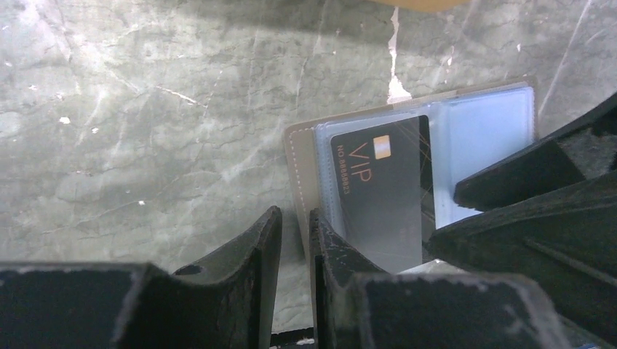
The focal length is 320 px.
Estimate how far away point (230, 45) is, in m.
0.139
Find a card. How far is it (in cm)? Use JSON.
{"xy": [380, 153], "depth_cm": 16.1}
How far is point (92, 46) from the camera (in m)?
0.124
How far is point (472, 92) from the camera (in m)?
0.181
